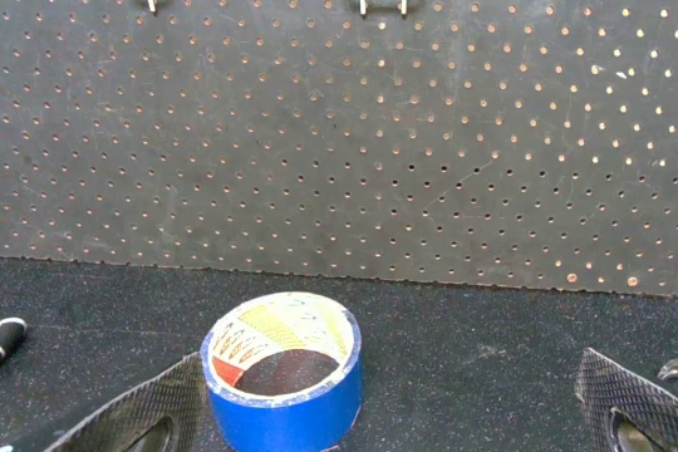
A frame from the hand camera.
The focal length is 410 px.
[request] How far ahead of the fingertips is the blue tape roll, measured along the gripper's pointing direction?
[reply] 6.5 cm
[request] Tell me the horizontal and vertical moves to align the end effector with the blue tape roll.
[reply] left 4.9 cm and down 11.3 cm
